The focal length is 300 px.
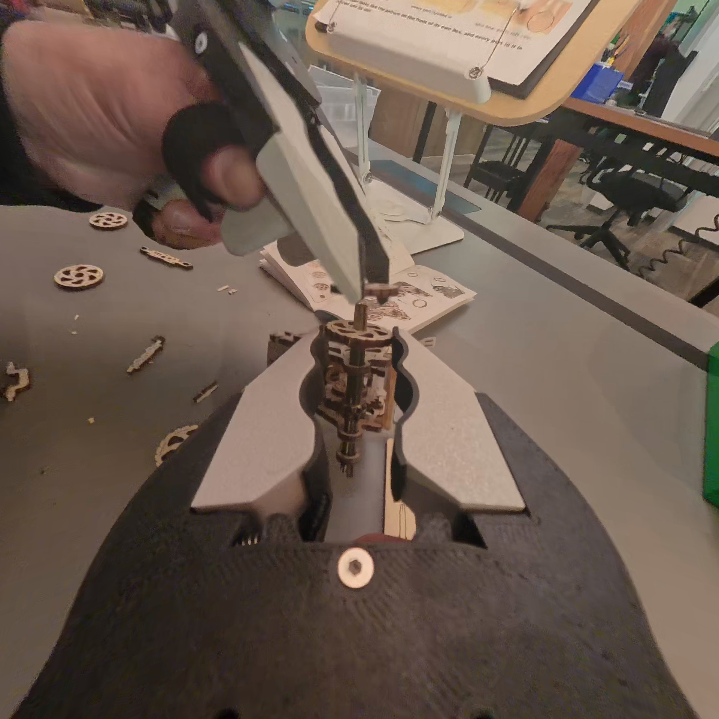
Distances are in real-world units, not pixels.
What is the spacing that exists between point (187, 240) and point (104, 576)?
17.2 cm

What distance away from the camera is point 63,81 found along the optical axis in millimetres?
123

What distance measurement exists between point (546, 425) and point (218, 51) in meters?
0.293

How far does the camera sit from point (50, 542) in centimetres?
14.1

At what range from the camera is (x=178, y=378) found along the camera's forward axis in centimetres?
21.0

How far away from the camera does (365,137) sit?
0.447 metres

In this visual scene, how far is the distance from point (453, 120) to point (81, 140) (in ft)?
1.145

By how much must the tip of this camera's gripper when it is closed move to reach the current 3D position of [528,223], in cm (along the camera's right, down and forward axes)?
(32.0, -24.3, 41.9)

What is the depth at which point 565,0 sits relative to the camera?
0.912ft

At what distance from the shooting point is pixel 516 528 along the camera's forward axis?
0.059 metres

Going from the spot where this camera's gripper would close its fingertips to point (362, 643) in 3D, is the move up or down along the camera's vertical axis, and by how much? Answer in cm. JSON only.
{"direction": "down", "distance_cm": 5.4}

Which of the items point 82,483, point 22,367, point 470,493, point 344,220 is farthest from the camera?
point 22,367

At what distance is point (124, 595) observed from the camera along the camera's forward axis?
0.161 feet

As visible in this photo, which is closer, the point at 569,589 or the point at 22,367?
the point at 569,589

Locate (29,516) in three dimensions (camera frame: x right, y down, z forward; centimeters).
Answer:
(-15.9, 7.6, 14.5)

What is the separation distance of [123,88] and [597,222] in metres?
3.889

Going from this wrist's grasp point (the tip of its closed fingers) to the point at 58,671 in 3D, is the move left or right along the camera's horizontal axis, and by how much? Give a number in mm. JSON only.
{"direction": "left", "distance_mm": 42}

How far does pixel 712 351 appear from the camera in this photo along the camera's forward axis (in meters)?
0.366

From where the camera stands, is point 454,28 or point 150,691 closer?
point 150,691

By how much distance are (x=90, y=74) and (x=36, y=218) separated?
0.902 feet

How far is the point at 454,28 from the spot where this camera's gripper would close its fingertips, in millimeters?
375

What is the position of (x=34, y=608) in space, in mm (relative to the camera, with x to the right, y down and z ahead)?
(-136, 104, 126)

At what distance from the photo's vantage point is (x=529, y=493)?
6.5 centimetres

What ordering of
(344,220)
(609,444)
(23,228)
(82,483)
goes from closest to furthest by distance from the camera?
(344,220) → (82,483) → (609,444) → (23,228)

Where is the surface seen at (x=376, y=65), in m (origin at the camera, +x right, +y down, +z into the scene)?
(0.019, -0.328, 0.337)

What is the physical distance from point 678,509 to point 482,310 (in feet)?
0.737

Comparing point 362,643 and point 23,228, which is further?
point 23,228
